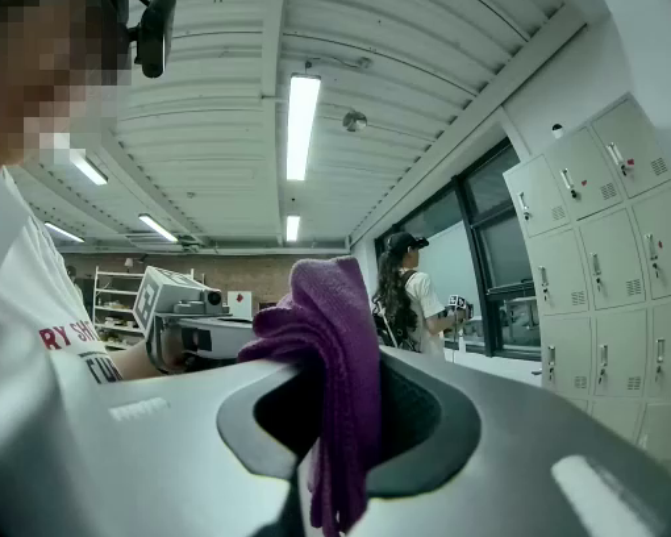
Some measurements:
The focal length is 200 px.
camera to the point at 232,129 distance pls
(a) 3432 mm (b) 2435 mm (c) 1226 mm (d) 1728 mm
(d) 1728 mm
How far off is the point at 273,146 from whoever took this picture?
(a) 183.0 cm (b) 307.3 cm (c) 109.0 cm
(a) 183.0 cm
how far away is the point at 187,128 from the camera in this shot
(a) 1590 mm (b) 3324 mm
(a) 1590 mm
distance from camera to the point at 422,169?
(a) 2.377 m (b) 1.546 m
(a) 2.377 m
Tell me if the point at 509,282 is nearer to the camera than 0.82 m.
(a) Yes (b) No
(b) No
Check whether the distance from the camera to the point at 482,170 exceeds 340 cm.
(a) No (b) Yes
(a) No
